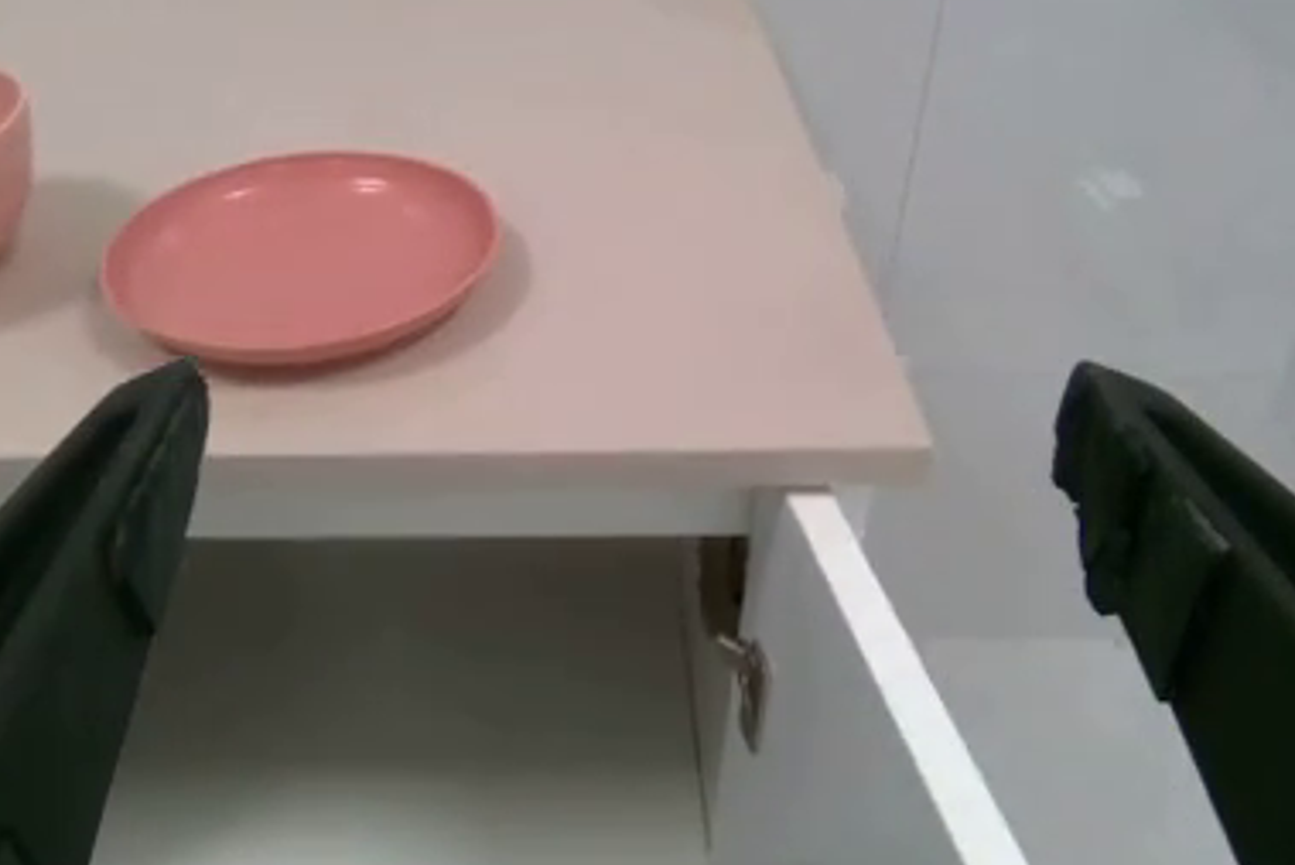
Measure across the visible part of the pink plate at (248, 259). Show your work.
True span ≈ 16.5 cm
Endpoints: (104, 259), (490, 259)
Span in pixels = 490 - 104 = 386 px
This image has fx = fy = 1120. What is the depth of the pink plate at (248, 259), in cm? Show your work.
Distance = focal length * true span / span in pixels = 1120 * 16.5 / 386 = 47.9 cm
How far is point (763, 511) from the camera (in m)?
0.44
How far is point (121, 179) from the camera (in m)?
0.57
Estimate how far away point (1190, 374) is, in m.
1.15
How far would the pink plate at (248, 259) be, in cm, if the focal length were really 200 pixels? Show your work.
Distance = focal length * true span / span in pixels = 200 * 16.5 / 386 = 8.5 cm
